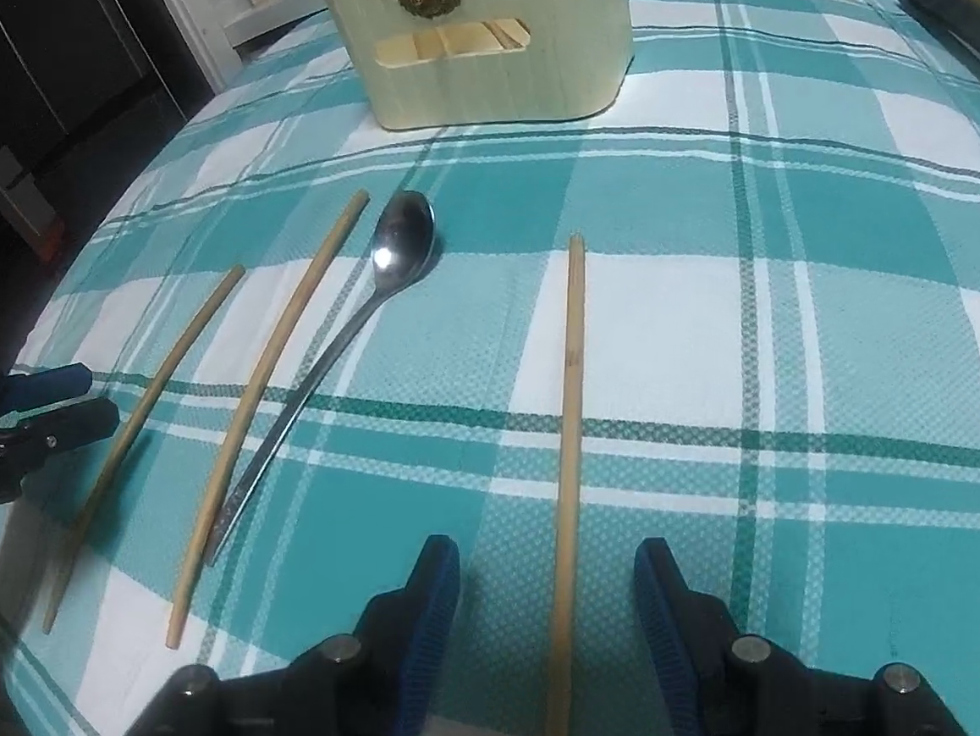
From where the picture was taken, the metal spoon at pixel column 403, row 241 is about 203 millimetres away.
